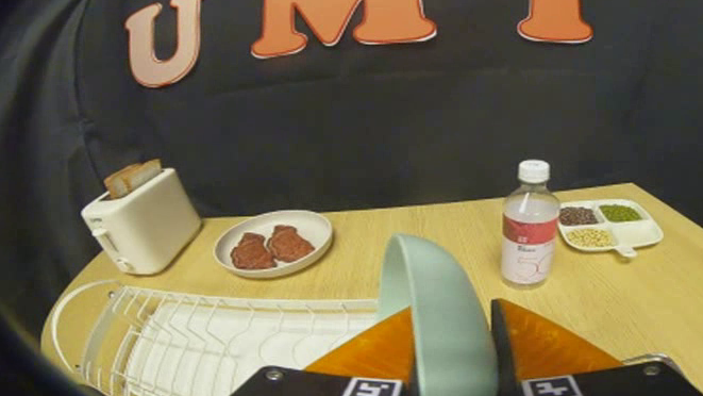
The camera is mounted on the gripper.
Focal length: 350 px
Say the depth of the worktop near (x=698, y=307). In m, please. 0.219 m
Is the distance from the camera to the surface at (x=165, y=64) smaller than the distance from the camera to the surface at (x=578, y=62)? No
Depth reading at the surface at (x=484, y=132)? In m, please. 0.600 m
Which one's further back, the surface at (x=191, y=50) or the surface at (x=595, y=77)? The surface at (x=191, y=50)
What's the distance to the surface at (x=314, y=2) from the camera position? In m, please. 0.546 m
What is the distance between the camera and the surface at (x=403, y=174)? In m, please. 0.670 m
